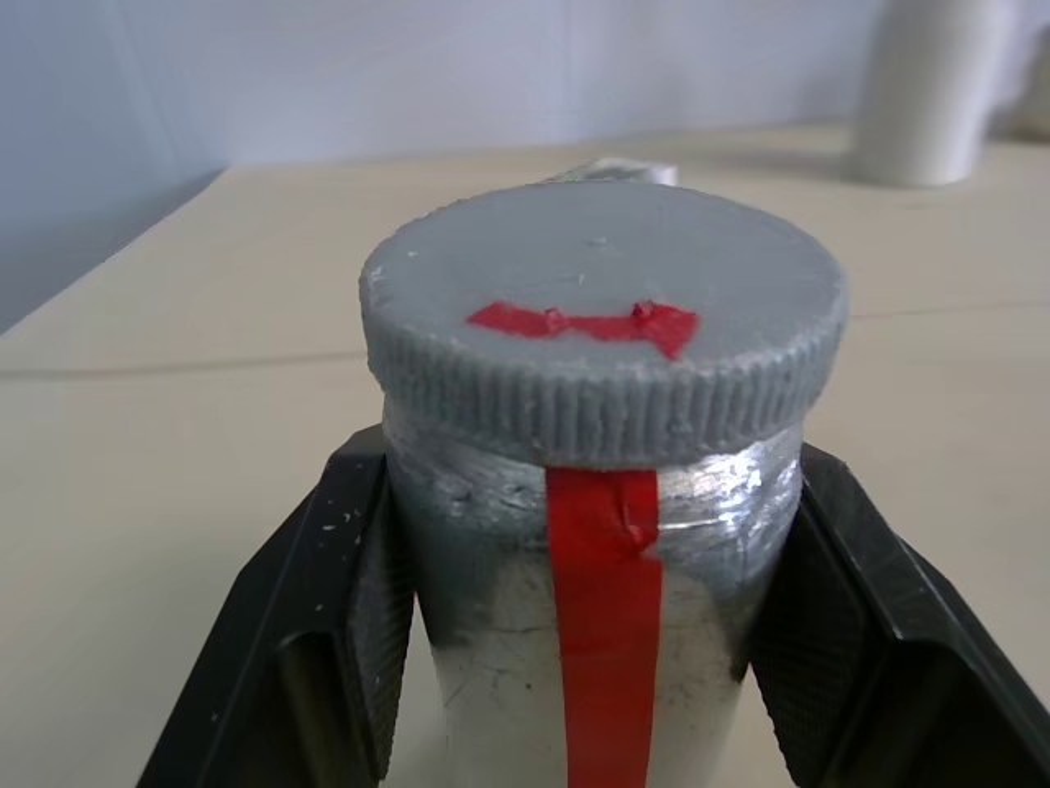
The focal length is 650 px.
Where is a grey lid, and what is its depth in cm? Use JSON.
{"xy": [599, 247], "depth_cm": 6.9}
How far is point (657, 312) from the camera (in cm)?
5.9
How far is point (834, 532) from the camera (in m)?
0.064
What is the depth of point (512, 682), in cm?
6.9
